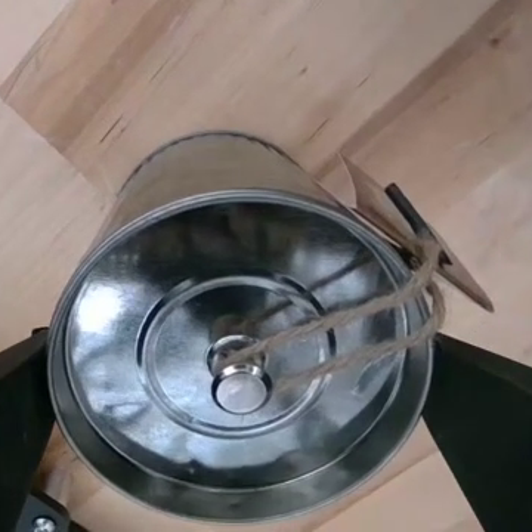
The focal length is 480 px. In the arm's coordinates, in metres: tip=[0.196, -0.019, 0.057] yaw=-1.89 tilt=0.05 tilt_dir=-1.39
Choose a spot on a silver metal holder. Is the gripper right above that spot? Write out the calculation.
Silver metal holder: pixel (231, 371)
Spot straight below the gripper: (241, 354)
Error right in the image ≈ -0.004 m
Error up in the image ≈ 0.003 m
Image right, in the arm's axes = (cos(yaw), sin(yaw)) = (cos(-1.89), sin(-1.89)) = (-0.314, -0.949)
Image up, in the arm's axes = (-sin(yaw), cos(yaw)) = (0.949, -0.314)
Move = error right × image right + error up × image up = -0.004 × (-0.314, -0.949) + 0.003 × (0.949, -0.314) = (0.004, 0.003) m
Target = tip + move = (0.196, -0.019) + (0.004, 0.003) = (0.200, -0.016) m
Length of the move = √(0.004² + 0.003²) = 0.005 m
Lined up (within 0.02 m)? 0.005 < 0.02, so yes
